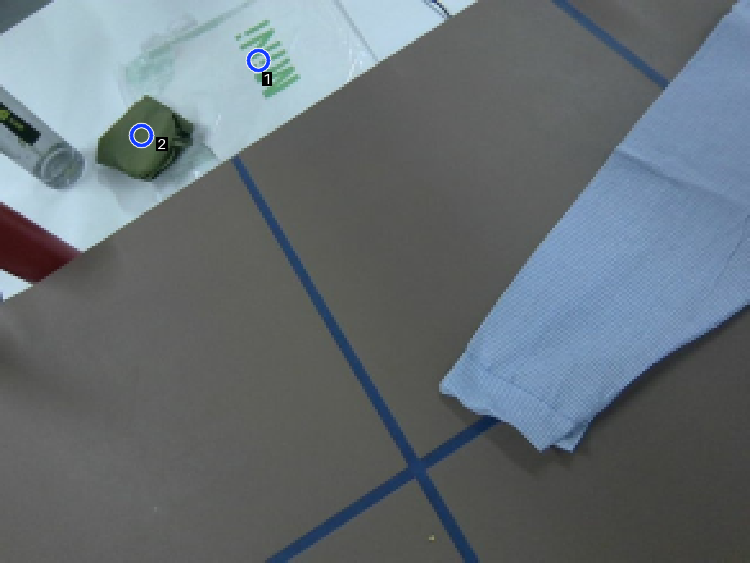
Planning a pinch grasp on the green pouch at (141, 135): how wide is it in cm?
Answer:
11.1 centimeters
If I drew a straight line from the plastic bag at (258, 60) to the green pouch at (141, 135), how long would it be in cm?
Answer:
20.8 centimeters
